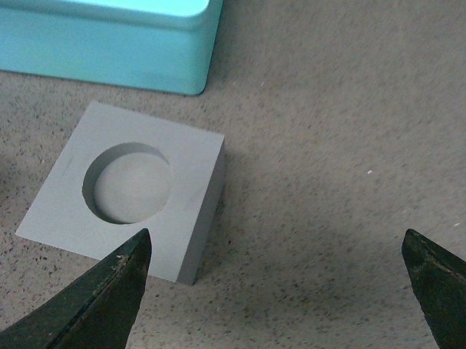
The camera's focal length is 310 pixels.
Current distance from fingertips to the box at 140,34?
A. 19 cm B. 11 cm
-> A
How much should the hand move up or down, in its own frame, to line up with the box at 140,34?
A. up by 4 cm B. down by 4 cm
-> A
